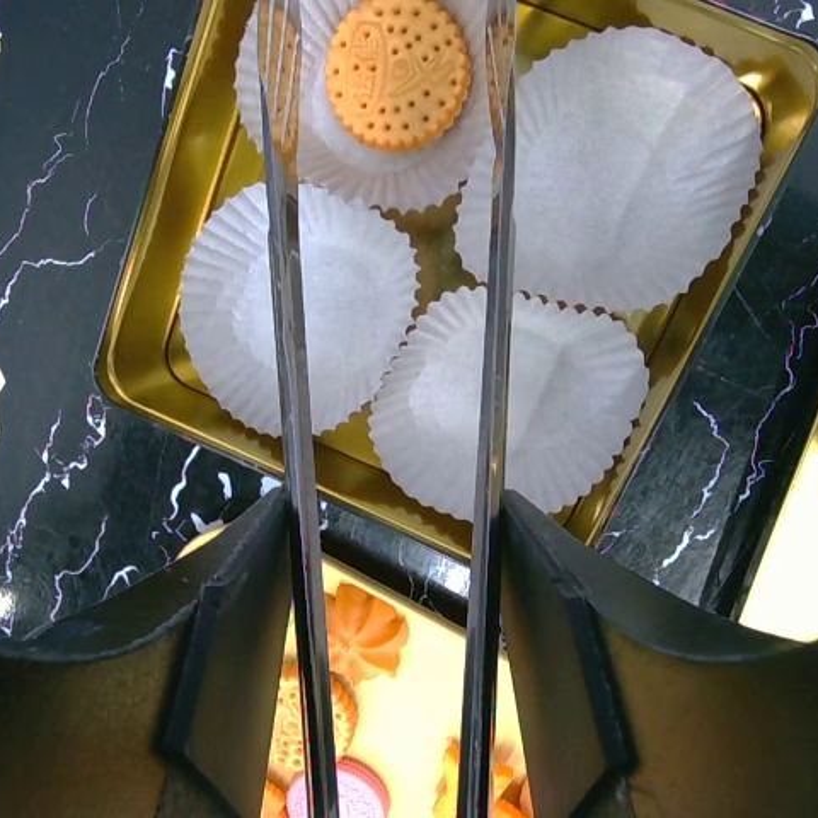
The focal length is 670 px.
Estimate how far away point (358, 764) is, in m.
0.287
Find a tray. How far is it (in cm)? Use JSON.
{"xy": [210, 161], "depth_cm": 23.0}
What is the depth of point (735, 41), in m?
0.192
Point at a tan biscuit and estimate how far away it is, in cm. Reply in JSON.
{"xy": [399, 75], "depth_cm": 21.3}
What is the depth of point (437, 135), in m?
0.217
